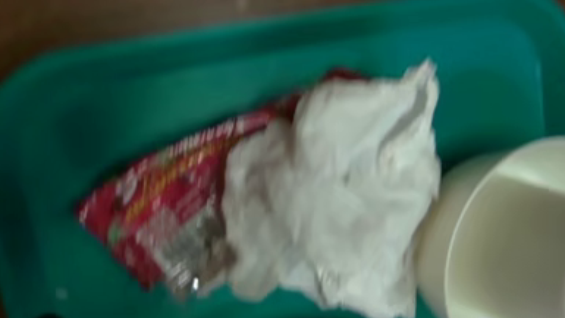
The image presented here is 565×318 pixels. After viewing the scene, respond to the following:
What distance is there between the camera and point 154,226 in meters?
0.185

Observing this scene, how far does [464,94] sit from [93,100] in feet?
0.613

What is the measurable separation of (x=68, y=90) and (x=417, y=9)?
6.69 inches

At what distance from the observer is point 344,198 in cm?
19.7

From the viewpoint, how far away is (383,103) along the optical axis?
7.60 inches

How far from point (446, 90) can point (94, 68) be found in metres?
0.175

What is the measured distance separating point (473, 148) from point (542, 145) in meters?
0.044

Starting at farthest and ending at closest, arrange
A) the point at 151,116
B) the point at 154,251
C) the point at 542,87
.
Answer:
the point at 542,87 > the point at 151,116 > the point at 154,251

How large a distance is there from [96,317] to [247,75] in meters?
0.130

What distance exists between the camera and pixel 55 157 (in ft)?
0.655

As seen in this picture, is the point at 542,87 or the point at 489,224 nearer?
the point at 489,224

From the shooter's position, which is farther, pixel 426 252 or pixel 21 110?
pixel 426 252

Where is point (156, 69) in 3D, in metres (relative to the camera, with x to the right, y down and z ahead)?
(-0.056, -0.039, 0.209)

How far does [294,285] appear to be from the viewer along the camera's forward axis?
210 mm

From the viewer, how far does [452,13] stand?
0.249m

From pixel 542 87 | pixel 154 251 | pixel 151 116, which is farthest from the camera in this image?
pixel 542 87

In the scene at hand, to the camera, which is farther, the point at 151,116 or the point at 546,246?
the point at 151,116

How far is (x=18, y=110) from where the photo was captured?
0.631ft

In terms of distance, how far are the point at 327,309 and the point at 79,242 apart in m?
0.127

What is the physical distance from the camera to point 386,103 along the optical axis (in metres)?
0.193

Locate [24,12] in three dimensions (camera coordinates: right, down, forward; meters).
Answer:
(-0.106, -0.060, 0.193)

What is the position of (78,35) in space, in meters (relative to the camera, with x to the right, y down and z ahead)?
(-0.086, -0.052, 0.200)

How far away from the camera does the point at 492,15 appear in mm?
257
